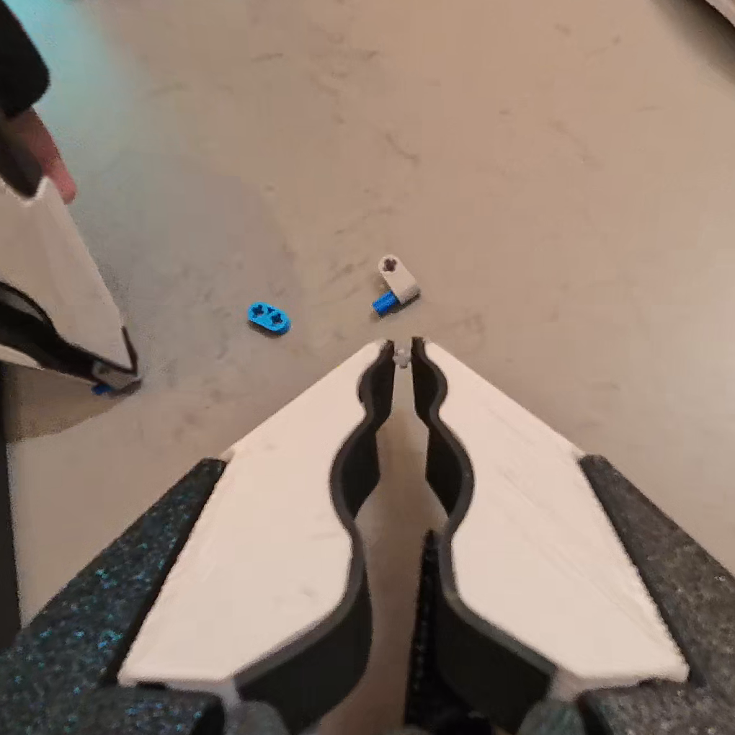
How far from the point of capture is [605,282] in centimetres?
17.4

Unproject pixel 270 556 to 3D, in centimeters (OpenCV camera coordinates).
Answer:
(-1.2, 2.6, 7.7)

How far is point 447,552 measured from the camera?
76 millimetres

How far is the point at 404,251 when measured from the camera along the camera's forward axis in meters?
0.198

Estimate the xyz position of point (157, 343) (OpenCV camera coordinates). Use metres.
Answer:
(-0.073, -0.007, 0.212)

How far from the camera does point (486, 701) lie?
0.228ft

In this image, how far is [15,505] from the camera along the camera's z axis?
20.5 cm

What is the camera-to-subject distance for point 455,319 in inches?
7.25

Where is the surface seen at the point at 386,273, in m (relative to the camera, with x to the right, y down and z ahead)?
(0.007, -0.029, 0.188)

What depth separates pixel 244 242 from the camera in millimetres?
218

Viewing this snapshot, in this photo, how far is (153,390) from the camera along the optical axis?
0.206 m

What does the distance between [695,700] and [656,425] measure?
11.1 centimetres

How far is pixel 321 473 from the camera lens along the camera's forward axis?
92 millimetres
